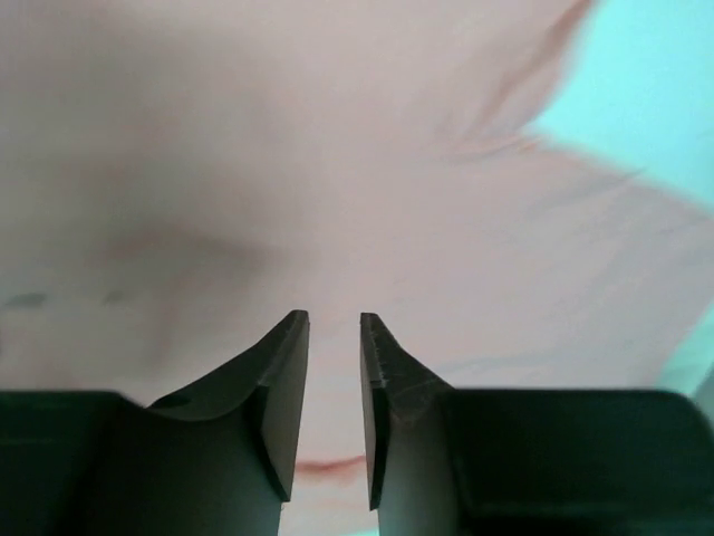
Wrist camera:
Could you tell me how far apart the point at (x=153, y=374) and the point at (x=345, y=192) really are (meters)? 0.131
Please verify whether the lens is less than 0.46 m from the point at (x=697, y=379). no
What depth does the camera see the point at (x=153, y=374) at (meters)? 0.217
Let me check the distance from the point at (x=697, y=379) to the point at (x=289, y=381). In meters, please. 0.678
